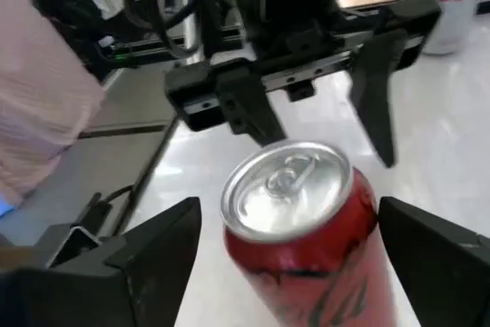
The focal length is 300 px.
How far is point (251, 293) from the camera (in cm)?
21.6
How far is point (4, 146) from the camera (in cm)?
159.8
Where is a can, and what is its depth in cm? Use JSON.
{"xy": [303, 237], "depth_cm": 8.7}
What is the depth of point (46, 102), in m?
1.811
